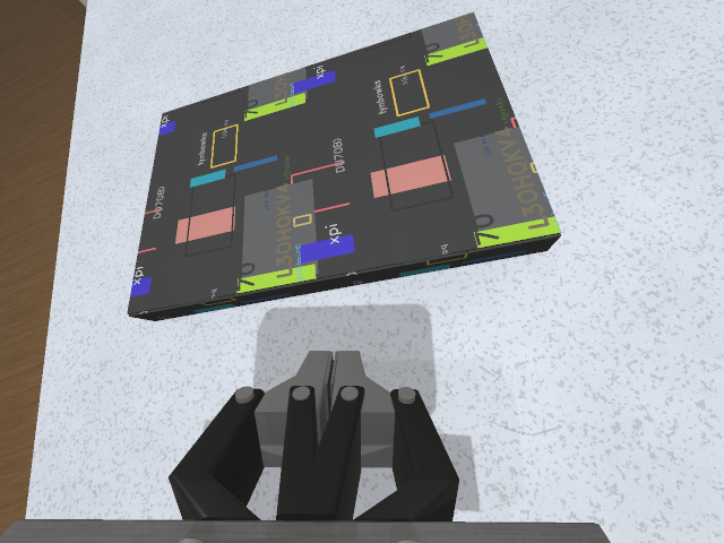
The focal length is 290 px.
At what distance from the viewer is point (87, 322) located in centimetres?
16.3

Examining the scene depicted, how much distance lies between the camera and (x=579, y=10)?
0.16 m

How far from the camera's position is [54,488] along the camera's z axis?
0.445 feet

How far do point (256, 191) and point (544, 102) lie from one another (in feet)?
0.49

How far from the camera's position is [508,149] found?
0.12 meters

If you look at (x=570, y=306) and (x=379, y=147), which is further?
(x=379, y=147)

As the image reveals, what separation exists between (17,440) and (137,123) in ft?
4.25

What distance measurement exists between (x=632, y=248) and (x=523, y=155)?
0.181 ft

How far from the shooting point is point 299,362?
5.06 inches

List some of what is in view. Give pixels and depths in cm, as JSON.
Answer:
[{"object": "book", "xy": [339, 179], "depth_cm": 13.6}]

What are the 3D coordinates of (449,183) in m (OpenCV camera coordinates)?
(0.037, -0.037, 0.122)

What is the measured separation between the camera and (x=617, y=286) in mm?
110

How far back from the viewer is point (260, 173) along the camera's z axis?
0.488ft

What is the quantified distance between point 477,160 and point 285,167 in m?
0.09

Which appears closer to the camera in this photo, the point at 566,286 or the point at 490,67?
the point at 566,286

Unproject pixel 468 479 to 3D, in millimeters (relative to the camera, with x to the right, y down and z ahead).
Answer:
(37, 72, 101)

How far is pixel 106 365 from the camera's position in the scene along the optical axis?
15.1 centimetres

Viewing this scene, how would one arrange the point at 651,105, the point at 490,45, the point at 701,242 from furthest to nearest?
the point at 490,45
the point at 651,105
the point at 701,242
